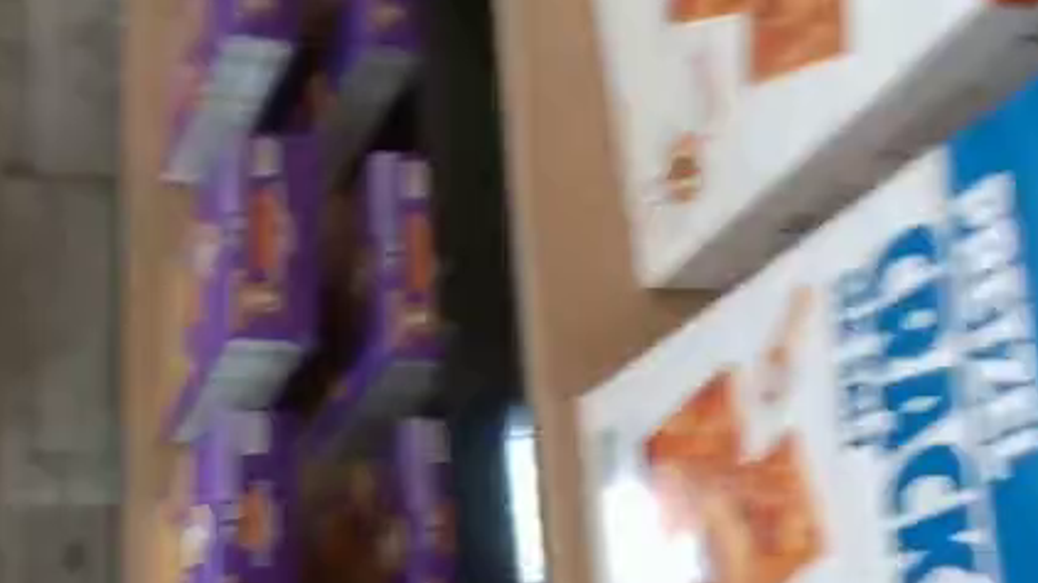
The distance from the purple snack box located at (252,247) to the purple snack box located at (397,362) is 4 in.
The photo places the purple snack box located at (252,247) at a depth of 35 in.
